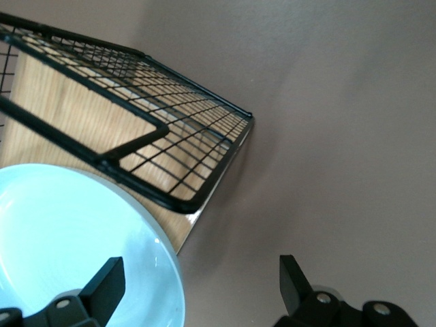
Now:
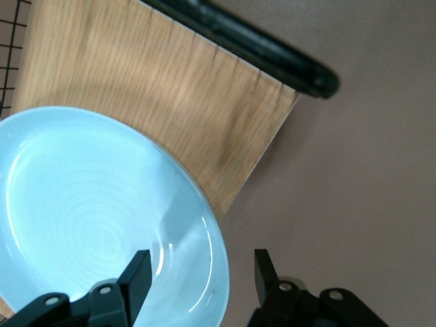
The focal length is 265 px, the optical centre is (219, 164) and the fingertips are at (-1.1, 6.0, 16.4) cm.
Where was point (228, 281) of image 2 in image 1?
[184, 301]
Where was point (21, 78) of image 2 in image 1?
[6, 134]
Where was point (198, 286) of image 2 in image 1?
[163, 305]
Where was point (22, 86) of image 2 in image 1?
[8, 139]
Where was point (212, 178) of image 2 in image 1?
[169, 217]
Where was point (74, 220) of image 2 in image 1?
[56, 251]
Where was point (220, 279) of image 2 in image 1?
[180, 300]
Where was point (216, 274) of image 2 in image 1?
[176, 296]
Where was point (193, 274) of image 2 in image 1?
[158, 296]
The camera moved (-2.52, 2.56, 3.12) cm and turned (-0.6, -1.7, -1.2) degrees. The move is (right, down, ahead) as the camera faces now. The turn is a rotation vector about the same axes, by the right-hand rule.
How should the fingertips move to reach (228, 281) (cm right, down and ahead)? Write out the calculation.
Same point in image 1: (184, 301)
Lens distortion: small
Without the rotation = (184, 301) rotated by (0.6, 1.7, 1.2) degrees = (189, 296)
Parallax in x = 189 - 228 = -39 px
Pixels from centre = 189 - 219 = -30 px
Depth = (focal length × move right - pixels from centre × move ahead) / parallax = (265 × (-2.52) - (-30) × 3.12) / (-39) = (-667.8 - (-93.6)) / (-39) = -574.2 / (-39) = 14.7 cm
Right of the camera = (x - centre x) × depth / focal length = (228 - 219) × 14.7 / 265 = 0.5 cm
Down from the camera = (y - centre y) × depth / focal length = (281 - 164) × 14.7 / 265 = 6.5 cm
Offset = (right, down, depth) - fingertips = (0.5, 6.5, 14.7) - (-1.1, 6.0, 16.4) = (1.6, 0.5, -1.7) cm
Is that point where the fingertips would close? yes
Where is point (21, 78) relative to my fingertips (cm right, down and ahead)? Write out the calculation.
Same point in image 1: (6, 134)
Lens distortion: small
Without the rotation = (6, 134) rotated by (0.6, 1.7, 1.2) degrees = (19, 128)
Parallax in y = 128 - 78 = 50 px
Pixels from centre = 128 - 164 = -36 px
Depth = (focal length × move down - pixels from centre × move ahead) / parallax = (265 × 2.56 - (-36) × 3.12) / 50 = (678.4 - (-112.32)) / 50 = 790.72 / 50 = 15.8 cm
Right of the camera ≈ -12.0 cm
Down from the camera ≈ -5.2 cm
Offset = (right, down, depth) - fingertips = (-12.0, -5.2, 15.8) - (-1.1, 6.0, 16.4) = (-10.9, -11.2, -0.6) cm
Is that point where the fingertips would close? no
